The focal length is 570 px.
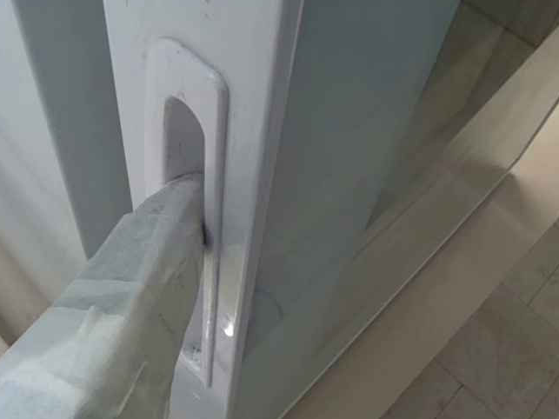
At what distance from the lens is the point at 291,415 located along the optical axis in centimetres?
37.4

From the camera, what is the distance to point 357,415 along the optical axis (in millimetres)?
381

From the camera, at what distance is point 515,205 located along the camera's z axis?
0.506m

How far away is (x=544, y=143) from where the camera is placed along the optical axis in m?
0.562

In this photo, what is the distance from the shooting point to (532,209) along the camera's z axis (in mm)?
506

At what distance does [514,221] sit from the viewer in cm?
49.6

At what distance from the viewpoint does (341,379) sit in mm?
395

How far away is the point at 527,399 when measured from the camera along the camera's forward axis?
1.372m

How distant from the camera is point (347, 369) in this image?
15.73 inches
